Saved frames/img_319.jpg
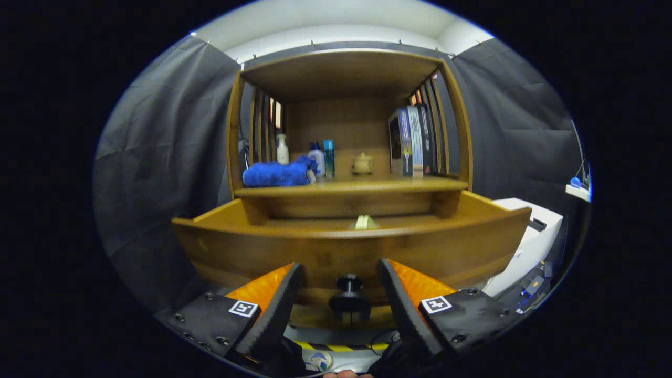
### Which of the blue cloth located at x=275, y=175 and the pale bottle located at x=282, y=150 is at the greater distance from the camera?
pale bottle

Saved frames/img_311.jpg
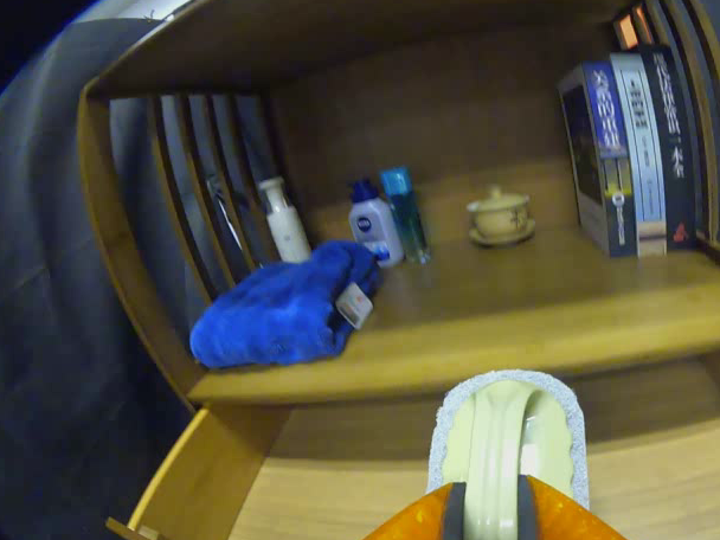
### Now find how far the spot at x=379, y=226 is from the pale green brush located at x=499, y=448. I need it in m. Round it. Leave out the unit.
0.43

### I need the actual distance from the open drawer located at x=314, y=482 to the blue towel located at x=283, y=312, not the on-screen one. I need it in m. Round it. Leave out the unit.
0.19

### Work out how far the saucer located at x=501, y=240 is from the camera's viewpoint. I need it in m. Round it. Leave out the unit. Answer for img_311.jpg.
0.48

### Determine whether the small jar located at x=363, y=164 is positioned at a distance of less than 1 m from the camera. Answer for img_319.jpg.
Yep

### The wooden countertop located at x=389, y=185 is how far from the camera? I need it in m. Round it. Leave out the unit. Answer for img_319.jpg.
0.35

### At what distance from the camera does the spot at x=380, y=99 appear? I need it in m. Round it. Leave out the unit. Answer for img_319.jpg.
0.60

